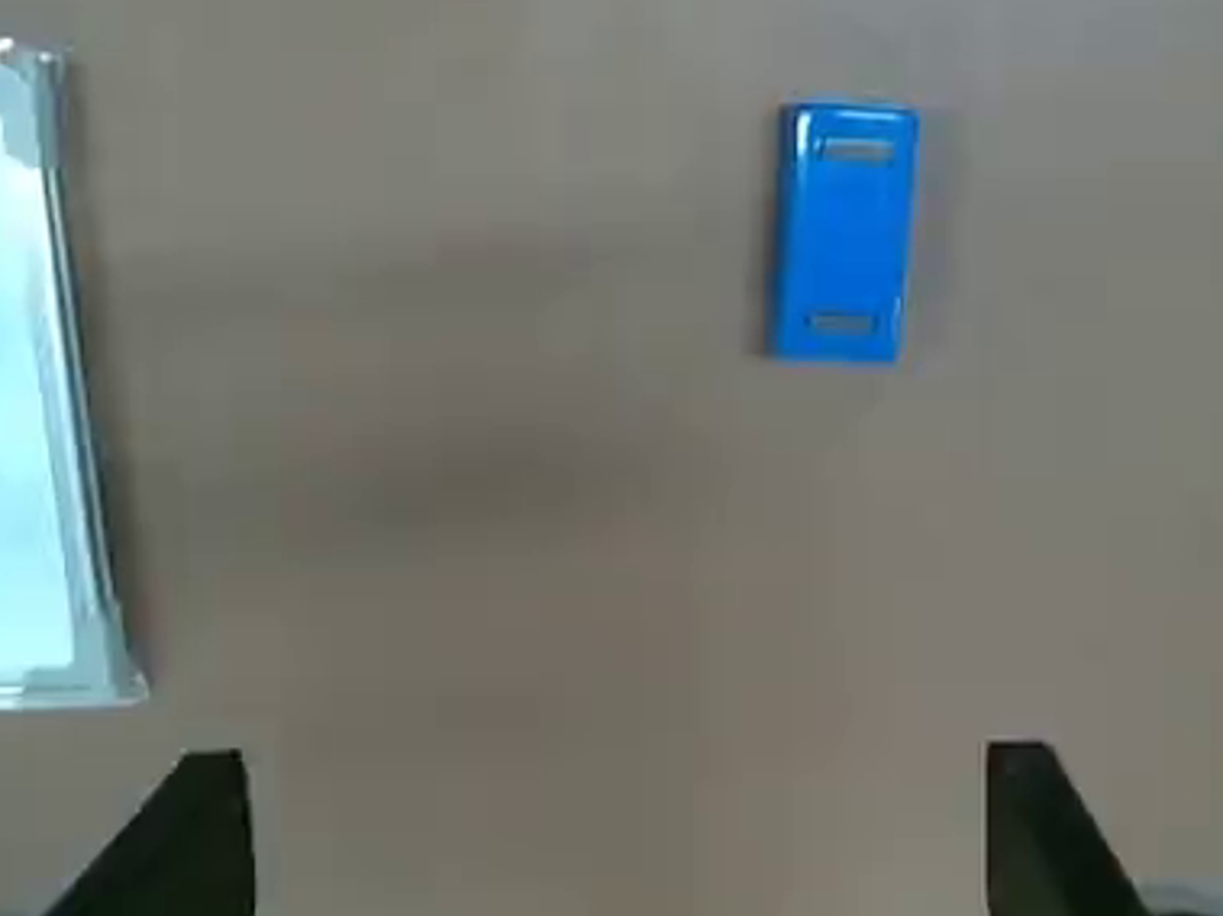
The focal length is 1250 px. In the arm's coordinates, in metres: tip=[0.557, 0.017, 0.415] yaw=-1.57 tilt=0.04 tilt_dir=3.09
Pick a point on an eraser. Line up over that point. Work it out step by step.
Eraser: pixel (847, 227)
Where the gripper would land: (684, 293)
Gap right in the picture ≈ 0.068 m
Gap up in the picture ≈ 0.032 m
Picture right, in the arm's axes = (cos(yaw), sin(yaw)) = (cos(-1.57), sin(-1.57)) = (0.001, -1.000)
Picture up, in the arm's axes = (-sin(yaw), cos(yaw)) = (1.000, 0.001)
Move = gap right × picture right + gap up × picture up = 0.068 × (0.001, -1.000) + 0.032 × (1.000, 0.001) = (0.032, -0.068) m
New position = tip + move = (0.557, 0.017) + (0.032, -0.068) = (0.589, -0.051) m
Length of the move = √(0.032² + (-0.068)²) = 0.075 m
Lined up before moving (within 0.02 m)? 0.075 ≥ 0.02, so no
